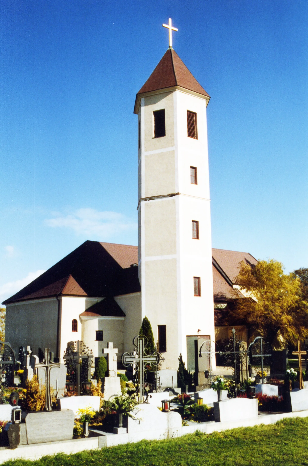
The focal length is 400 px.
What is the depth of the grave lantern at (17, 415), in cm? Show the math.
Endpoints: (16, 406), (16, 423)
Real span: about 37.6 cm
Span in the image = 423 - 406 = 17 px
Depth = focal length * real span / span in the image = 400 * 37.6 / 17 = 884.7 cm
